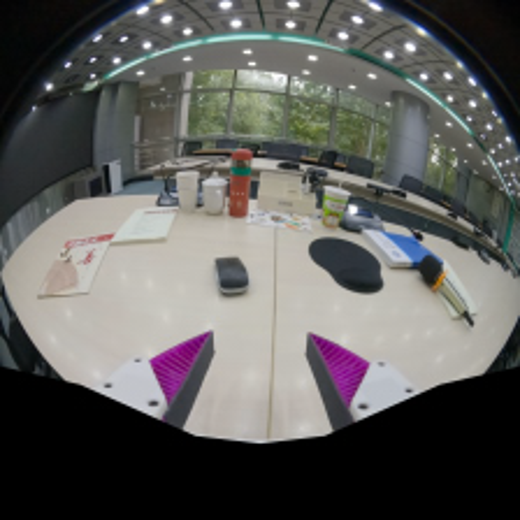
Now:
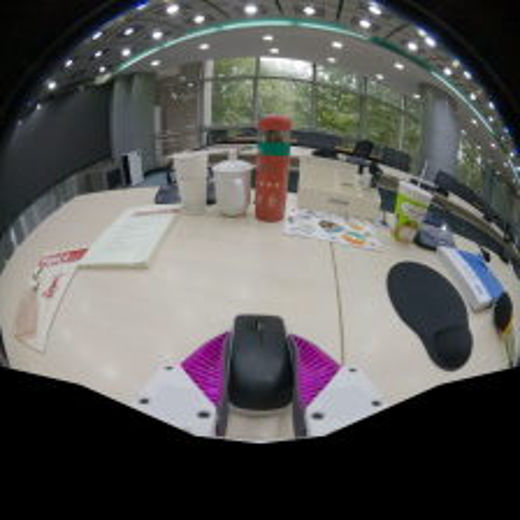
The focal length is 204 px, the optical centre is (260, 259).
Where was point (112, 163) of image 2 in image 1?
[94, 172]
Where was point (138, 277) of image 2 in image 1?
[160, 245]
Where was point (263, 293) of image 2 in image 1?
[234, 249]
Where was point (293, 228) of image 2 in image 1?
[252, 221]
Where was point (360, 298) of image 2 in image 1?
[289, 252]
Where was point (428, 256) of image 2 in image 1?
[351, 235]
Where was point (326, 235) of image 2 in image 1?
[273, 224]
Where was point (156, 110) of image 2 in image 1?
[136, 119]
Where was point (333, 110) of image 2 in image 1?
[305, 119]
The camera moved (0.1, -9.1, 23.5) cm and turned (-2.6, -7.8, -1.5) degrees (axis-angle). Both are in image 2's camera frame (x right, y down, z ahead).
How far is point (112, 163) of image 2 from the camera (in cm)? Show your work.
Match in image 1: (94, 172)
Lens distortion: too large to triangulate
Estimated depth ≈ 300.0 cm
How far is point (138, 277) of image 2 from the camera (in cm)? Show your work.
Match in image 1: (160, 245)
Lens distortion: too large to triangulate
Estimated depth ≈ 27.2 cm
